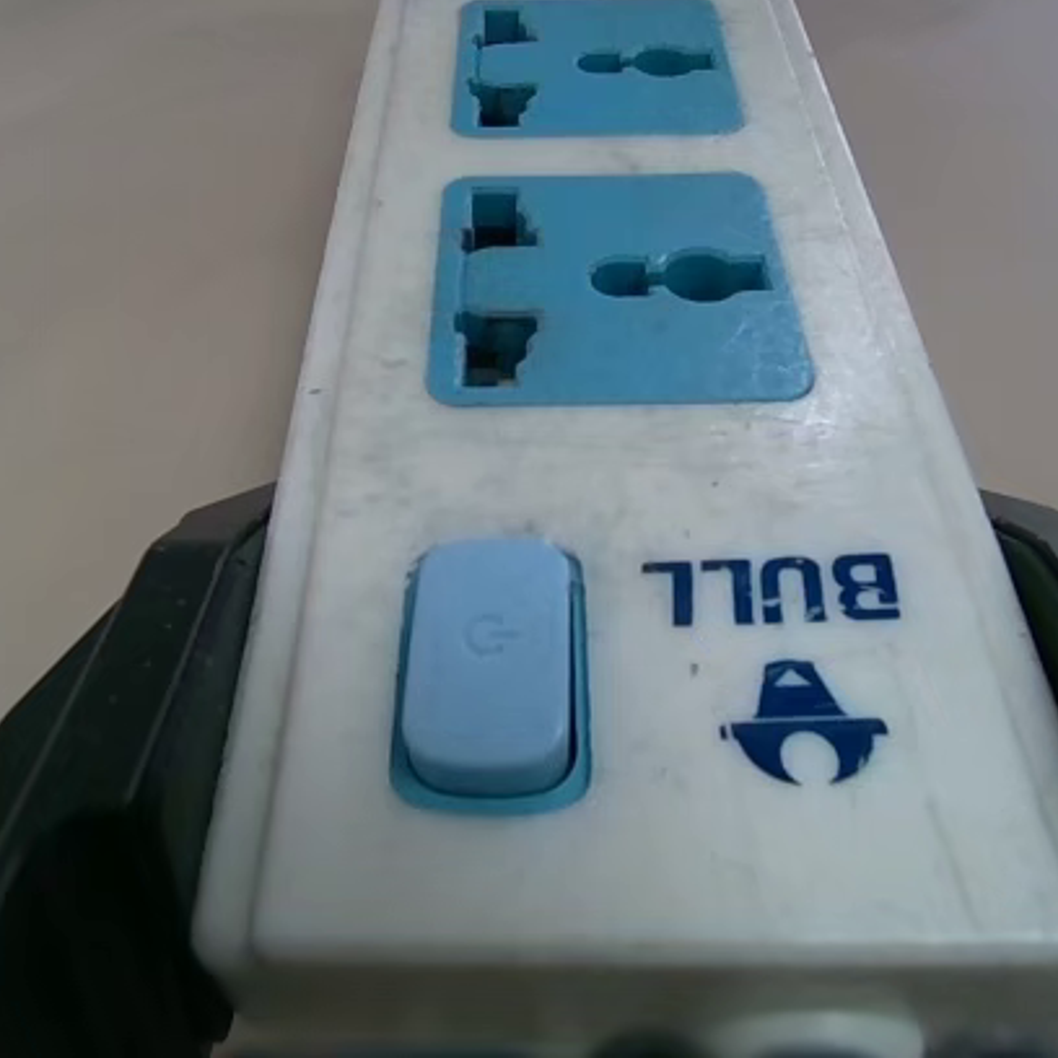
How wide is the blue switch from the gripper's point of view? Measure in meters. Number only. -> 0.012
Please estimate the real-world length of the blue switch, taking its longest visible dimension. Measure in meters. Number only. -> 0.018
